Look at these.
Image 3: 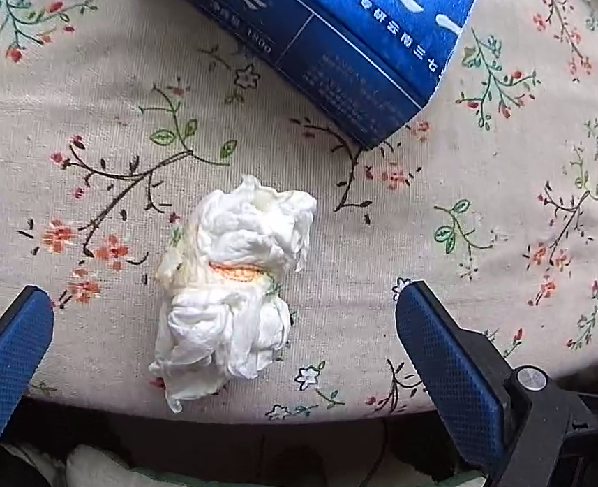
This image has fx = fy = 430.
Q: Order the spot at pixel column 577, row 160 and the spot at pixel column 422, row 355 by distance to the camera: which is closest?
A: The spot at pixel column 422, row 355.
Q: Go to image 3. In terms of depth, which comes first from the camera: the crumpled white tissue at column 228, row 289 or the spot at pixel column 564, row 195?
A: The crumpled white tissue at column 228, row 289.
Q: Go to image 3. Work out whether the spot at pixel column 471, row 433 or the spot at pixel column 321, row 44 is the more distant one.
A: The spot at pixel column 321, row 44.
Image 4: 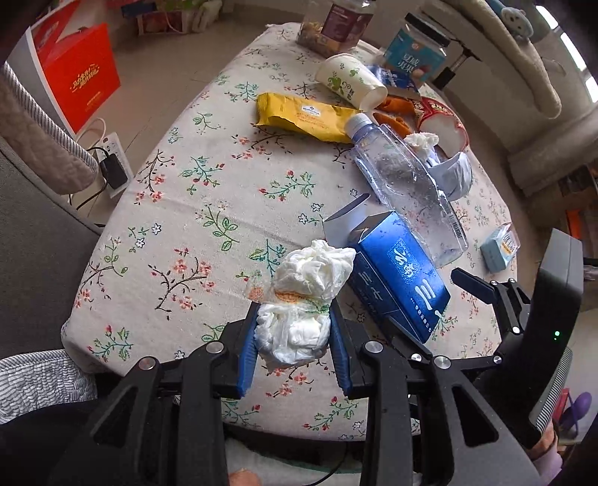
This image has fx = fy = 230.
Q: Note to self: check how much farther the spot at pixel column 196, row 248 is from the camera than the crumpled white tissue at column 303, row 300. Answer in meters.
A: About 0.069 m.
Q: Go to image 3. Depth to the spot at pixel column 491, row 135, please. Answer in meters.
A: About 0.171 m.
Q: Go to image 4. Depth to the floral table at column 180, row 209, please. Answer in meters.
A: About 0.179 m.
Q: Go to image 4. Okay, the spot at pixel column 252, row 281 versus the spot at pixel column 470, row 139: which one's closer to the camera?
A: The spot at pixel column 252, row 281.
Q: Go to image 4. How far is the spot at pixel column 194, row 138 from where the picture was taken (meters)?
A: About 0.199 m.
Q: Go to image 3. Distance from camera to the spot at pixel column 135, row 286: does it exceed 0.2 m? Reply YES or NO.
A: NO.
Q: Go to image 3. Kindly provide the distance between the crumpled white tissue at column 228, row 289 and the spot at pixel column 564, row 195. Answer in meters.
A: About 0.172 m.
